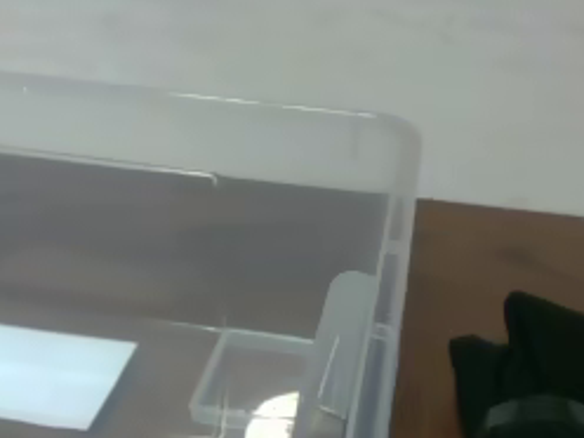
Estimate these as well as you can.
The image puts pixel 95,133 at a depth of 38.8 cm.
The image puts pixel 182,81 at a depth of 58.0 cm.
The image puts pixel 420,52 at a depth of 56.0 cm.
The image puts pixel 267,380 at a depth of 39.8 cm.
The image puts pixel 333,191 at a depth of 39.1 cm.
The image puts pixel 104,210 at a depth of 40.3 cm.
